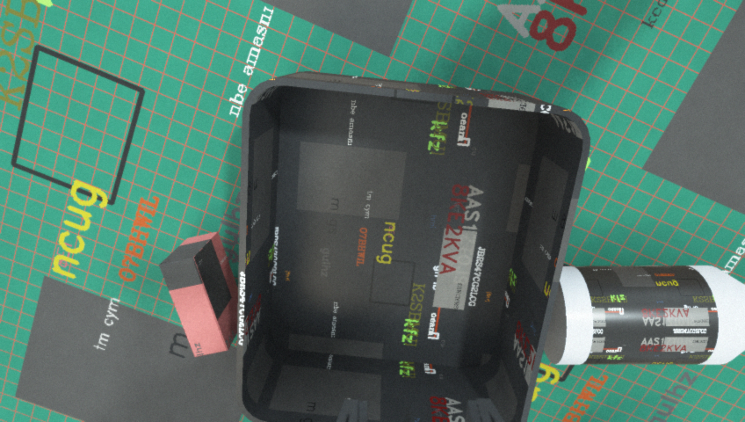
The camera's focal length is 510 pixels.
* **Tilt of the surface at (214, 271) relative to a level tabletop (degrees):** 90°
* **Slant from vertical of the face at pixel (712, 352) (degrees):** 71°
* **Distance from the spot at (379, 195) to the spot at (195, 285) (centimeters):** 12.7 cm
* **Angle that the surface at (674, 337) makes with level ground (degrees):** 3°
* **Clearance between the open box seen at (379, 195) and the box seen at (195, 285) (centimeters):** 1.4 cm
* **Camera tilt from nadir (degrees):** 18°
